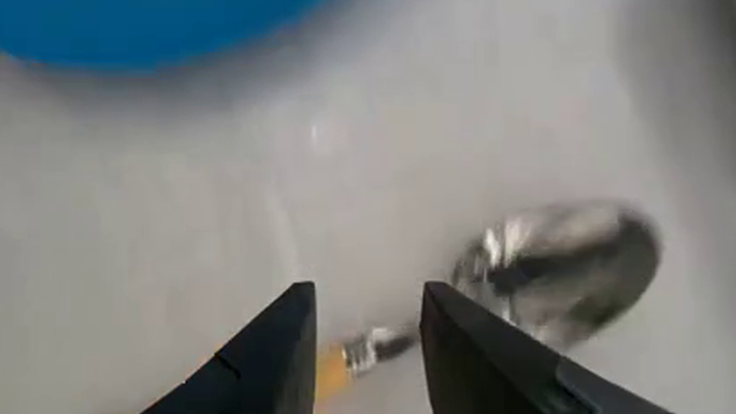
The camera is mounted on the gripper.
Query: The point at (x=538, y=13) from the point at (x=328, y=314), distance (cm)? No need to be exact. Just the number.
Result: 12
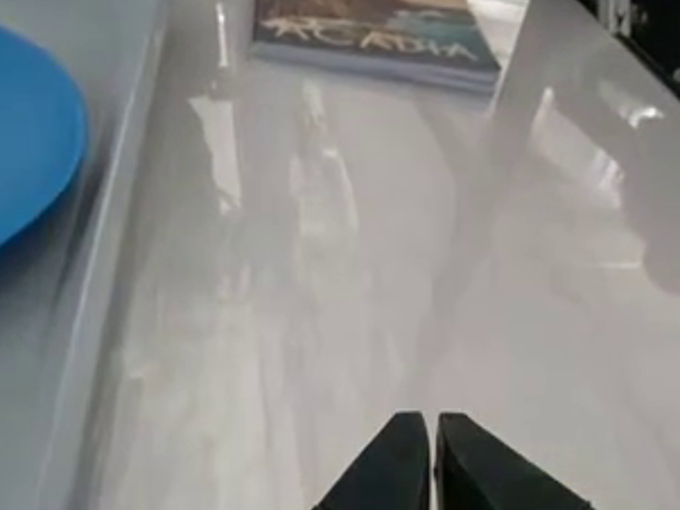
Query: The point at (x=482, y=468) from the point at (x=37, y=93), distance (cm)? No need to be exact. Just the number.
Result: 31
